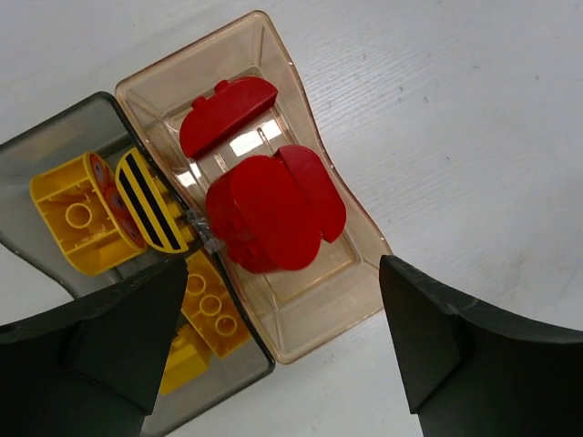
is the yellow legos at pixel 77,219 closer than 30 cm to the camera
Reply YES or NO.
YES
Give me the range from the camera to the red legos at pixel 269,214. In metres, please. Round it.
about 0.17 m
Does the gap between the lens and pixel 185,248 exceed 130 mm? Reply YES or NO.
YES
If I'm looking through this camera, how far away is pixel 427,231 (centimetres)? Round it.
about 25 cm
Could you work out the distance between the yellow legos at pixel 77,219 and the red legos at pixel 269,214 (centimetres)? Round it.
about 10 cm
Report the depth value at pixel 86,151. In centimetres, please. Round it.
about 19 cm
